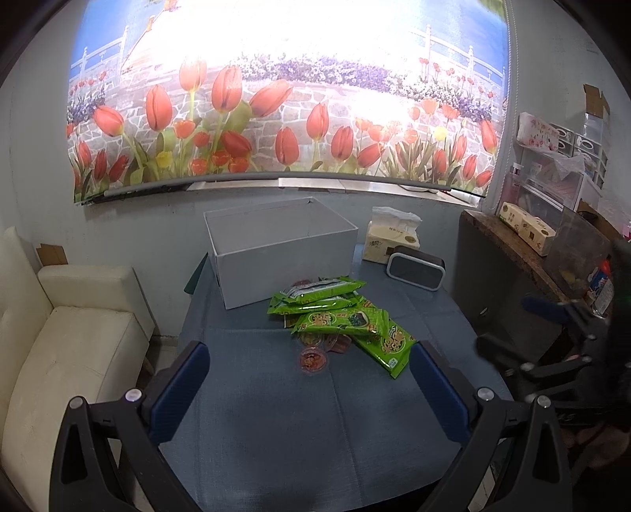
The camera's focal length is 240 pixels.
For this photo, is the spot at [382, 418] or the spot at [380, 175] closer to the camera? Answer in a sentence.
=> The spot at [382, 418] is closer to the camera.
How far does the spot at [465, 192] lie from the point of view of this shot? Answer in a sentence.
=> The depth is 27.4 in.
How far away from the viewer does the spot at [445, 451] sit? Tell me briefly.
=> Roughly 9.2 in from the viewpoint.
